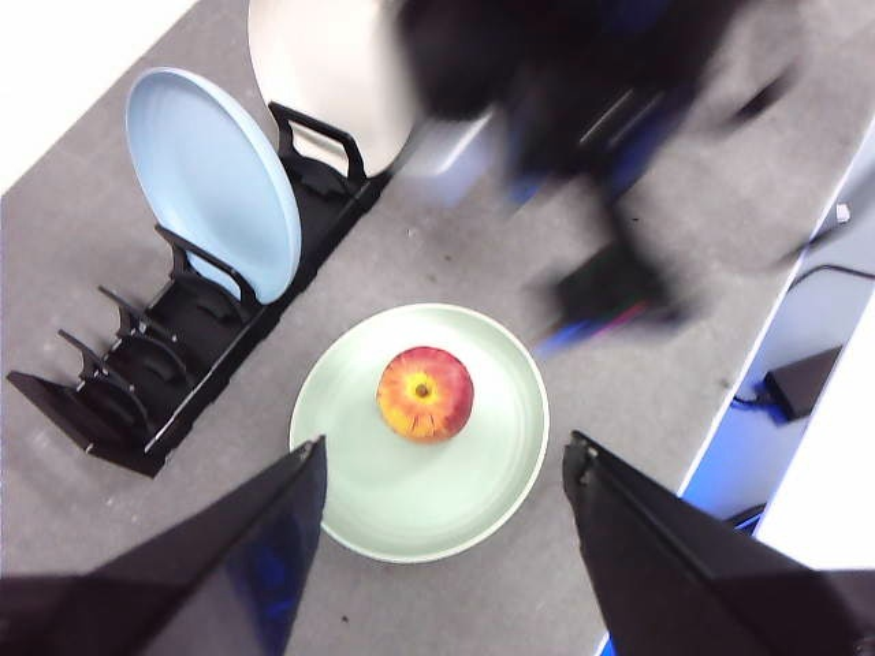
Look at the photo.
Input: How far is the green plate at pixel <408, 502> away from the blue plate at pixel <213, 183> (inches)? Number only.
Output: 12.5
Input: Can you estimate how wide the apple at pixel <427, 388> actually is (inches)? Number only.
Output: 2.8
Input: From the camera's point of view, is the green plate at pixel <408, 502> or the blue plate at pixel <213, 183> farther away?
Output: blue plate
